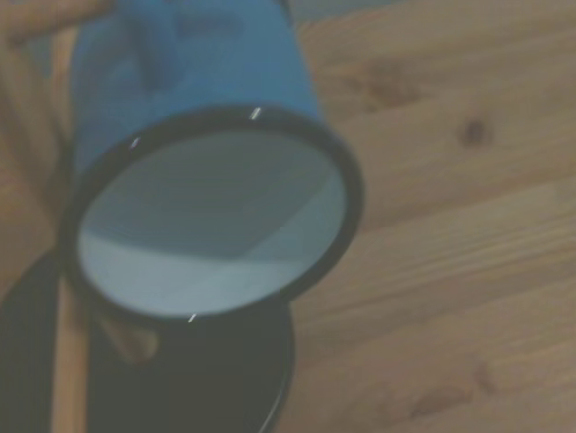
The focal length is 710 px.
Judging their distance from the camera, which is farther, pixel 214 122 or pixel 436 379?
pixel 436 379

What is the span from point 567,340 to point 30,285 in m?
0.284

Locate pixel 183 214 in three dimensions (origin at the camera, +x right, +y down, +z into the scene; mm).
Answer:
(-30, -1, 203)

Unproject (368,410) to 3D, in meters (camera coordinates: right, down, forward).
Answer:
(0.040, 0.097, 0.356)

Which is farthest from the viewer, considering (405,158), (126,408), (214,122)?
(405,158)

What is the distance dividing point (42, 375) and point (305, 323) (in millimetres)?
134

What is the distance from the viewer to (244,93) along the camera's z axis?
177 millimetres

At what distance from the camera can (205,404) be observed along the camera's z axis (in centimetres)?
34.9

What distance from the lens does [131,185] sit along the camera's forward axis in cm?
18.9

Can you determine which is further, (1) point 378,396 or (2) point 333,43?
(2) point 333,43

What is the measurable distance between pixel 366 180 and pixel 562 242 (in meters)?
0.118

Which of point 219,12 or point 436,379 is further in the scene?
point 436,379

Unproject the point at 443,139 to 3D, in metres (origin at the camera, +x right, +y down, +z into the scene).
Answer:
(0.097, -0.048, 0.442)

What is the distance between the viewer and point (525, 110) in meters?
0.452

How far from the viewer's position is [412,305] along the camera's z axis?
15.14 inches

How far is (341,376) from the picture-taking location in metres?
0.365

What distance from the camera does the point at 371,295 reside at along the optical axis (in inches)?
15.27

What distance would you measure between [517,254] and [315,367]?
0.133 m

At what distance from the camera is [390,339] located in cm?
37.4

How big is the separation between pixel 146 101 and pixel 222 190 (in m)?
0.034

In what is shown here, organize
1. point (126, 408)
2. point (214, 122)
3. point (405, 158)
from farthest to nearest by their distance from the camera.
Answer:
point (405, 158) → point (126, 408) → point (214, 122)

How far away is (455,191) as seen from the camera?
1.385 ft

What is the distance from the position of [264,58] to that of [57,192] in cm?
7.3
